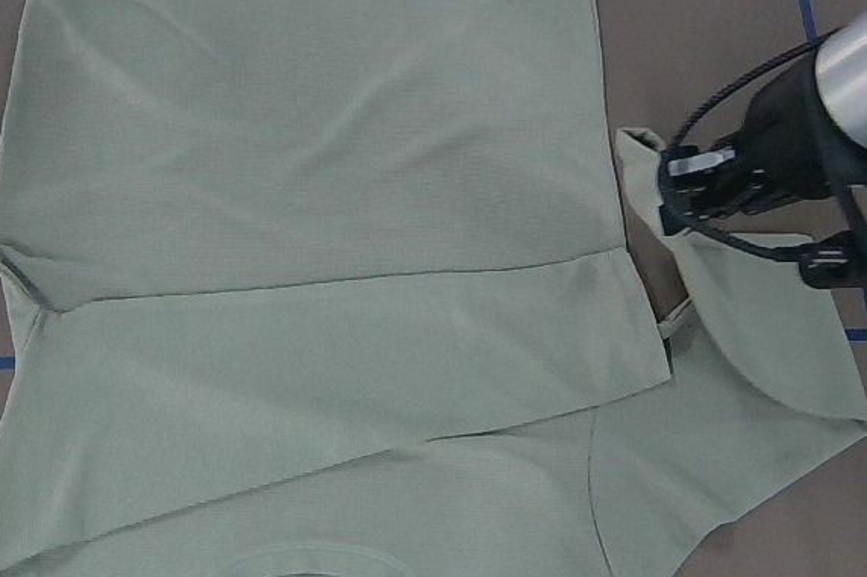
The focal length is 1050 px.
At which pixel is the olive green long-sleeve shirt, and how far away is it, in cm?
(343, 383), 81.5 cm
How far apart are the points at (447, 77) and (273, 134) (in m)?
0.162
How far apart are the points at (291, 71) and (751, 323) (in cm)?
45.2
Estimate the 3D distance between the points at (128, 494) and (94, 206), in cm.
24.2
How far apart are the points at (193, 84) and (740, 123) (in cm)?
48.7
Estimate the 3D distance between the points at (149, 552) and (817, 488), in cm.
50.5
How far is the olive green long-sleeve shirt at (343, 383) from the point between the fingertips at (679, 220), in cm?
29.0
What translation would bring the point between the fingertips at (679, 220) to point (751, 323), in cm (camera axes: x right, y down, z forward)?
8.4, 8.4, 12.8
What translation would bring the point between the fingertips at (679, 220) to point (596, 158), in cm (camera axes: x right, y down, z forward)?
-3.2, -5.2, 19.0
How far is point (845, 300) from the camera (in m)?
0.868
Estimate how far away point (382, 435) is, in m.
0.786
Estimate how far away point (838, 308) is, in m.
0.862
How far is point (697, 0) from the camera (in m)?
0.995
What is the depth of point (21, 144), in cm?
89.2
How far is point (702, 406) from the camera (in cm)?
82.2
